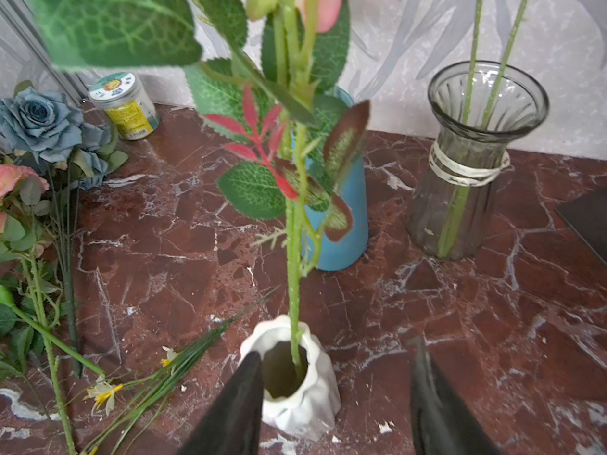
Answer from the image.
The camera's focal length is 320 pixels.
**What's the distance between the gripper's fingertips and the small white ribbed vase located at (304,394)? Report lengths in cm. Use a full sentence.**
The gap from the gripper tips to the small white ribbed vase located at (304,394) is around 12.0 centimeters.

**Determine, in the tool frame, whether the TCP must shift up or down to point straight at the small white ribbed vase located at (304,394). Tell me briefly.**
The gripper should go down.

